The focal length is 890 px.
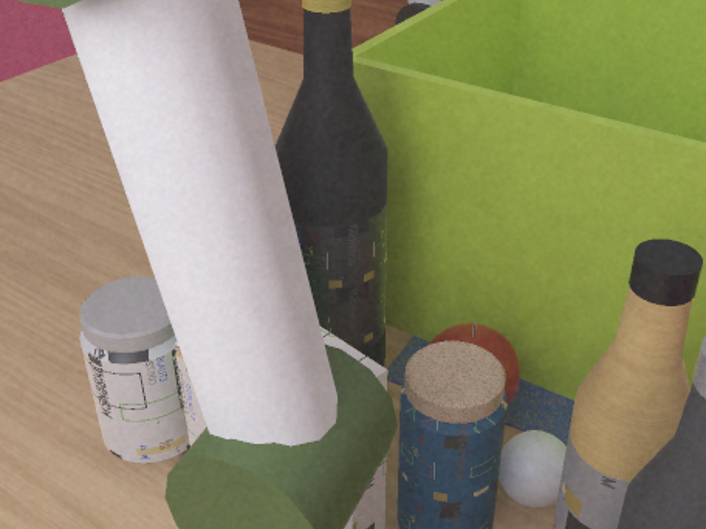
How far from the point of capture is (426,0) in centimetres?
101.0

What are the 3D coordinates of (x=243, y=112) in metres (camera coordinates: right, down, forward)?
(-0.032, -0.045, 0.262)

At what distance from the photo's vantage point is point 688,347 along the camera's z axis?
0.576 m

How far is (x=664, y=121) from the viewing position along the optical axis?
2.676 feet

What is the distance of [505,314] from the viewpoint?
2.140 feet

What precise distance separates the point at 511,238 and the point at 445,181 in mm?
62

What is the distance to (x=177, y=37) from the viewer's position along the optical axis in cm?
24.1

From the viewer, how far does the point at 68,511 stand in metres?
0.579

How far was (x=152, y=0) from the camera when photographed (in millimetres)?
235

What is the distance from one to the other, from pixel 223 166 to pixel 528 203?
367 millimetres

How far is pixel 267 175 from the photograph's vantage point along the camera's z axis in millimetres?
275

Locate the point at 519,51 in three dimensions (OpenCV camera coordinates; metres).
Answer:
(0.163, -0.209, 0.867)

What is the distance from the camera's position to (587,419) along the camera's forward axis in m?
0.444

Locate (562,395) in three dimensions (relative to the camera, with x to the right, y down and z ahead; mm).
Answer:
(156, 97, 658)
